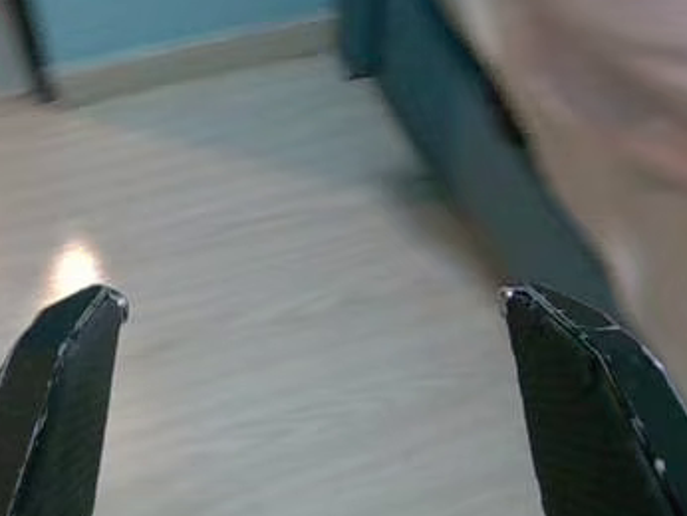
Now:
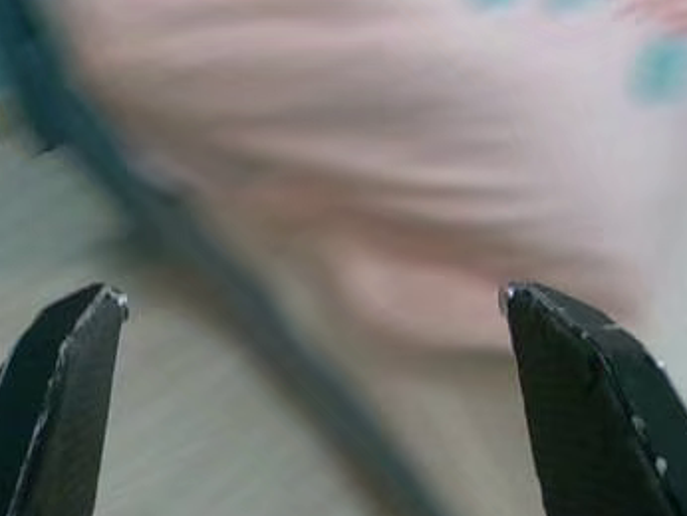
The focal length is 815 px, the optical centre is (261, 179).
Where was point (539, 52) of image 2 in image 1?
out of view
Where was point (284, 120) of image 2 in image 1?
out of view
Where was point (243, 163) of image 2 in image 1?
[653, 101]
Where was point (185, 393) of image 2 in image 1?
[439, 333]
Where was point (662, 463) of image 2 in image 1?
on the gripper
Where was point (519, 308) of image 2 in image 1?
on the gripper
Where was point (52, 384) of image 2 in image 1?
on the gripper
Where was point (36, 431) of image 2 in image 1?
on the gripper
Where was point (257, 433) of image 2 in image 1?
[499, 393]
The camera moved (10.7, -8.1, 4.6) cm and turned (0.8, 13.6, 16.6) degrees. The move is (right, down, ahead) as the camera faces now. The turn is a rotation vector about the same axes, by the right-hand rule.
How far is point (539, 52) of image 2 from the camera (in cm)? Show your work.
Match in image 1: out of view, so can't triangulate
Depth by eye: about 38.4 cm
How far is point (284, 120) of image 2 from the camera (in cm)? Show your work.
Match in image 1: out of view, so can't triangulate
Depth by eye: about 44.3 cm
